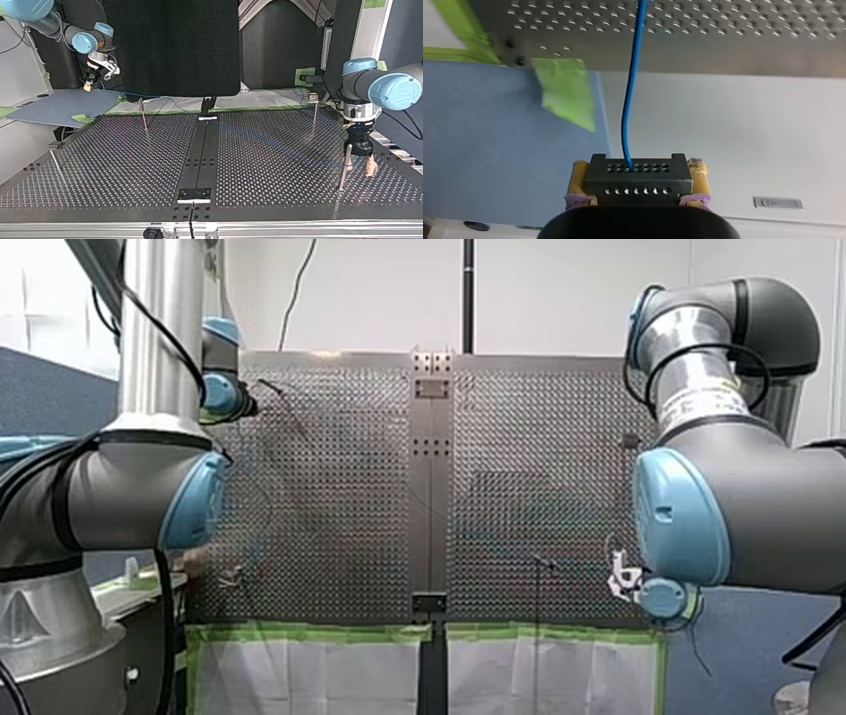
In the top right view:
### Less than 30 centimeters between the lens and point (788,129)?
no

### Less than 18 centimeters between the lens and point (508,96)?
no

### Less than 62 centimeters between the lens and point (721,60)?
yes

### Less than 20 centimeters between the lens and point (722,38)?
no

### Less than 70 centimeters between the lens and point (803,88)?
yes

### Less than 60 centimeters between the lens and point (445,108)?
yes

